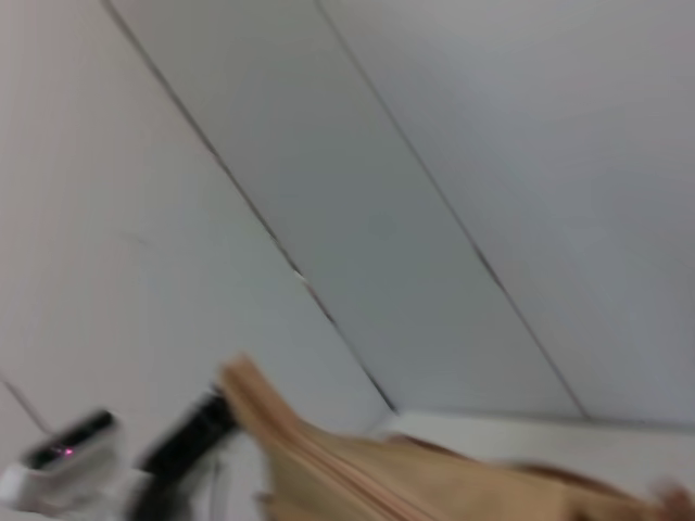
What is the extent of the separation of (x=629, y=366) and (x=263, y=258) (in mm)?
562

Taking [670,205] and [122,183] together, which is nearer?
[670,205]

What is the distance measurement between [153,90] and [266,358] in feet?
1.382

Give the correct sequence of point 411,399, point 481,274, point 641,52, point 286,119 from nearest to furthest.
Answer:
point 641,52 → point 481,274 → point 286,119 → point 411,399

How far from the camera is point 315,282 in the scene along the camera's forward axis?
1029mm

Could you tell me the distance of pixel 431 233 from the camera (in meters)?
0.750

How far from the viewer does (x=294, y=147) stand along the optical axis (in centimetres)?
88.2

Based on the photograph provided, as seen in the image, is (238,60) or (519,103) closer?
(519,103)

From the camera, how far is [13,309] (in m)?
0.840

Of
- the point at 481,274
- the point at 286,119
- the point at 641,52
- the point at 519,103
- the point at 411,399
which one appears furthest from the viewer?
the point at 411,399

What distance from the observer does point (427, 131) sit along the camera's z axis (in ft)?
2.201

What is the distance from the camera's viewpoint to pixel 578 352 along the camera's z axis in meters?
0.659

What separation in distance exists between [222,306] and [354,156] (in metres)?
0.325

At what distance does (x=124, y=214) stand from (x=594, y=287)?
2.075ft

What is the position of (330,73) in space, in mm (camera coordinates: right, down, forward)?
(-27, -213, 744)

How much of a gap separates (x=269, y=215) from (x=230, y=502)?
41.8cm

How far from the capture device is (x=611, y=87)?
0.488 m

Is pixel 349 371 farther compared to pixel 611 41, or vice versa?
pixel 349 371

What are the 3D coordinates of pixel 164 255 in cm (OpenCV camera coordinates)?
(-27.0, -0.9, 93.6)

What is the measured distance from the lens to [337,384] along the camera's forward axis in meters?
1.018

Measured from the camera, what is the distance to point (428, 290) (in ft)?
2.706

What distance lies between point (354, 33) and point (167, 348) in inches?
19.72

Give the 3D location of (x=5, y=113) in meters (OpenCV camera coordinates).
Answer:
(-0.455, -0.194, 0.865)
